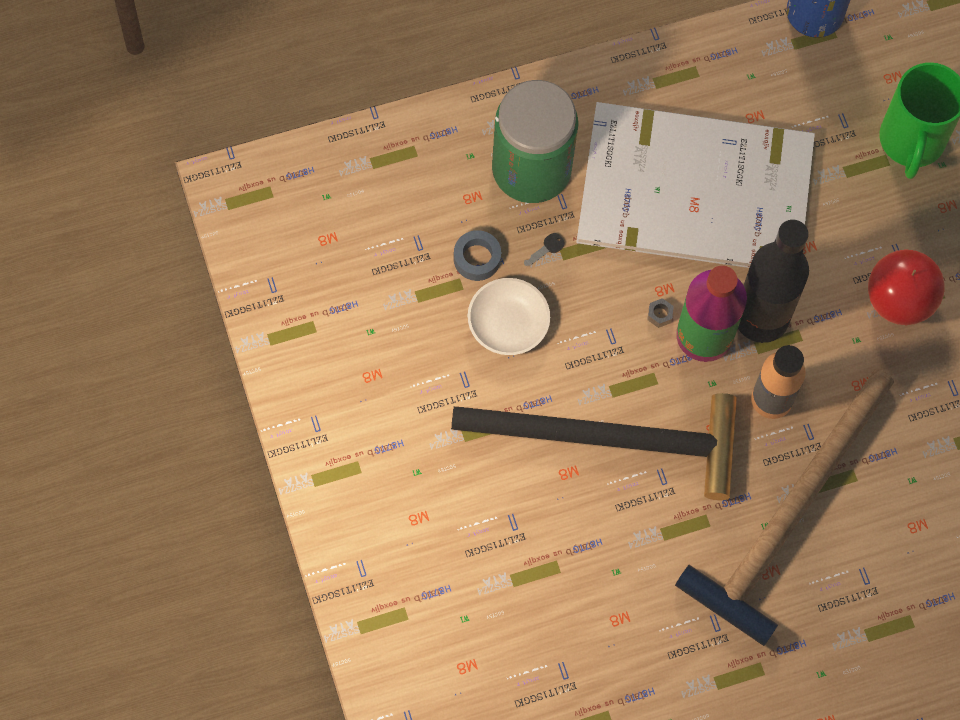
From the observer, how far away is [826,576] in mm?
2491

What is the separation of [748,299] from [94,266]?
1387 millimetres

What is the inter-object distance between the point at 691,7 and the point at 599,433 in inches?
55.68

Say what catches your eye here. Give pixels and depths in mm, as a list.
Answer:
- jar [534,141]: 2499 mm
- bottle [779,382]: 2457 mm

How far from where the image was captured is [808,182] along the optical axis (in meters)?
2.629

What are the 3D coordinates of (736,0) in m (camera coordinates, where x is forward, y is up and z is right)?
(3.767, 0.565, 0.403)

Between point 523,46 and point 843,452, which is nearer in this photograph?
point 843,452

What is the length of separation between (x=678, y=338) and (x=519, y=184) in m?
0.238

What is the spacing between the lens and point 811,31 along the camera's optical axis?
2688 millimetres

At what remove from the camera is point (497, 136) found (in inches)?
99.52

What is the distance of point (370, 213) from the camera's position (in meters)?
2.618

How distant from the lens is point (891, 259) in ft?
8.347

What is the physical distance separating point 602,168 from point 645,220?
0.077 m

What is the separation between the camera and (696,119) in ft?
8.701

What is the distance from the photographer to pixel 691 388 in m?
2.558

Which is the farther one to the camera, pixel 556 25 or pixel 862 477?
pixel 556 25

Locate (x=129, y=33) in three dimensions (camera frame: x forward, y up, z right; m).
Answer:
(3.642, 0.497, -0.533)
